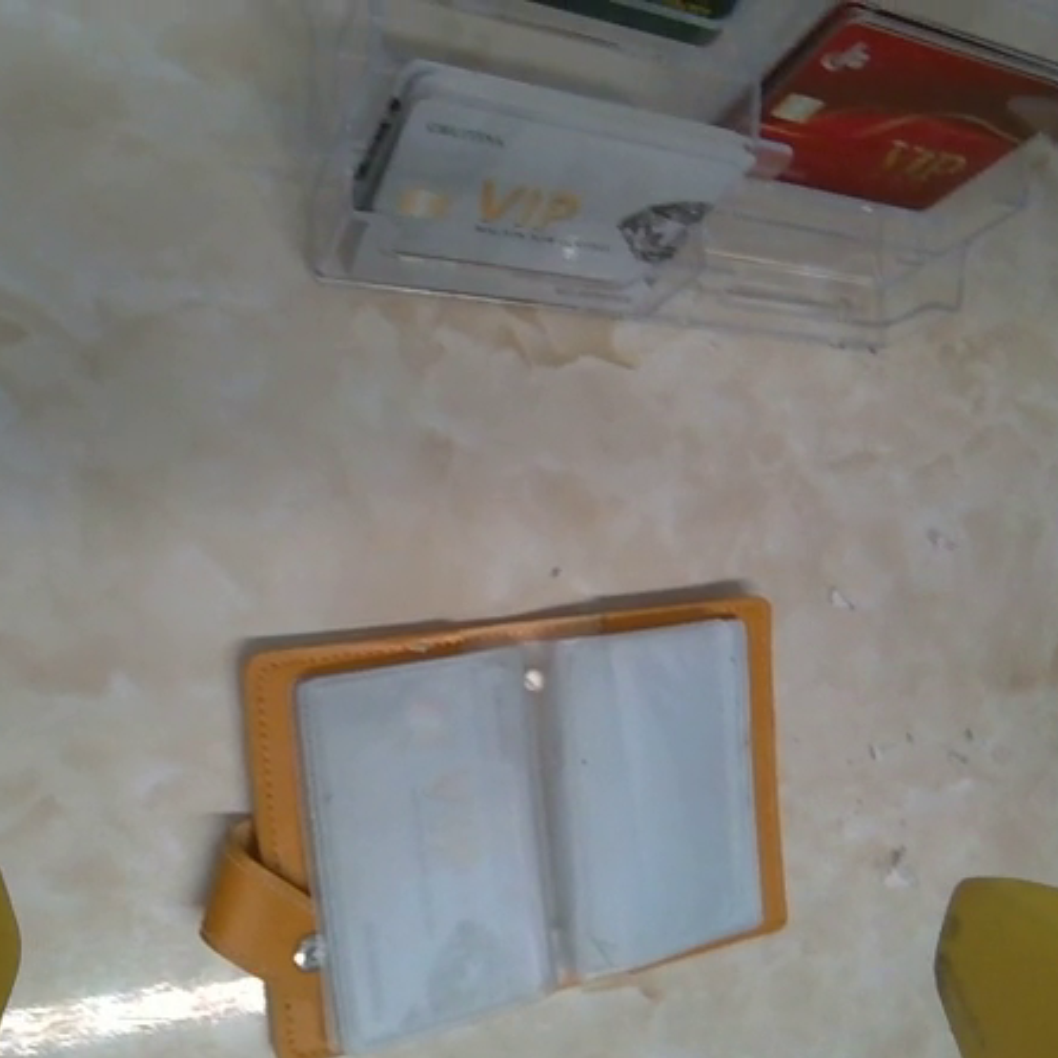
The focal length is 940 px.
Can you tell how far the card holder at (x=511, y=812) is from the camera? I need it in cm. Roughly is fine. About 25 cm from the camera.
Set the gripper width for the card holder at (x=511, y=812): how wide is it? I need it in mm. I'd estimate 100 mm.
